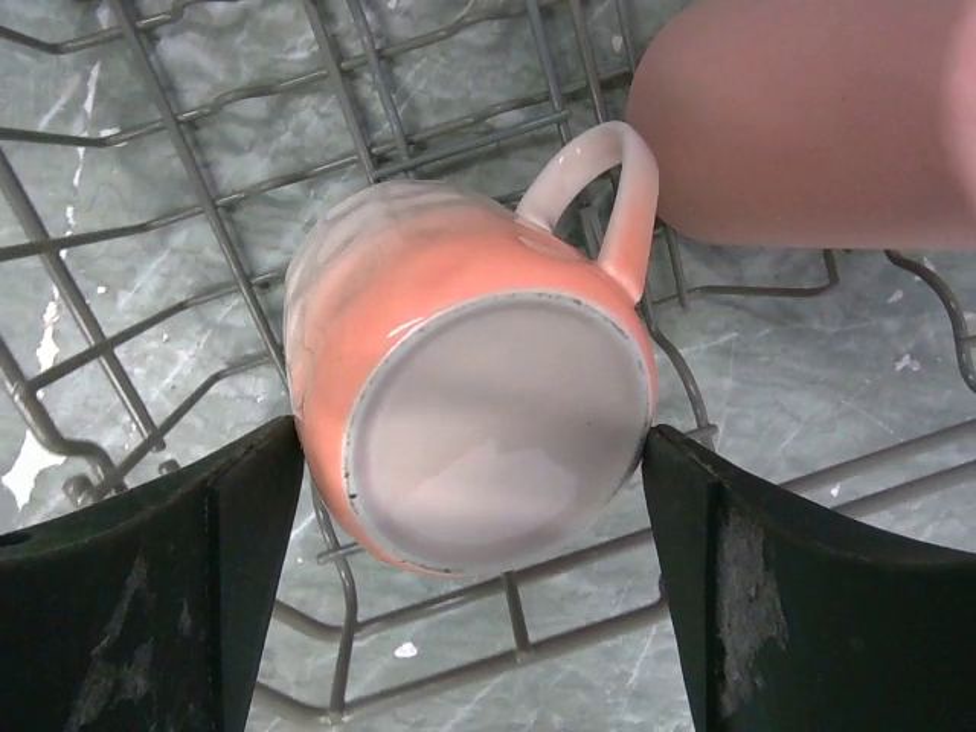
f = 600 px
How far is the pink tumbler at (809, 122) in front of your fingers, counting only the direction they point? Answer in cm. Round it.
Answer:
Something like 4 centimetres.
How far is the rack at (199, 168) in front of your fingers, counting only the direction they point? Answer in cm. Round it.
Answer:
Something like 10 centimetres.
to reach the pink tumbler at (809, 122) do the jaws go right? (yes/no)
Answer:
Yes.
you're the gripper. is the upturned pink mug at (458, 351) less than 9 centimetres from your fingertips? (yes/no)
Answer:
Yes.
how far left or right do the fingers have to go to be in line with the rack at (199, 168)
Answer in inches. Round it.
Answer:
Estimate: 4 inches to the left.
